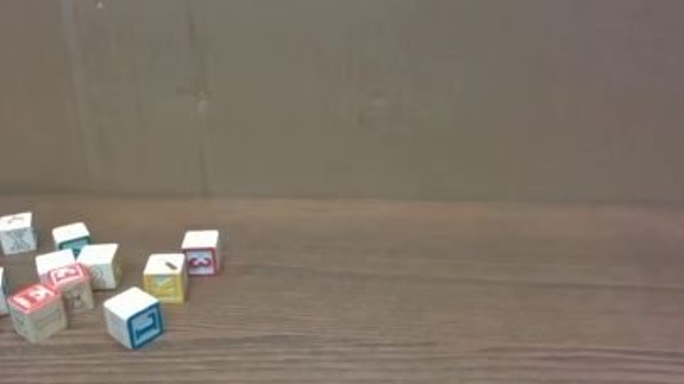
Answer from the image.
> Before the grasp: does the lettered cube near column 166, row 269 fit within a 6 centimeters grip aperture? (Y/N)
Y
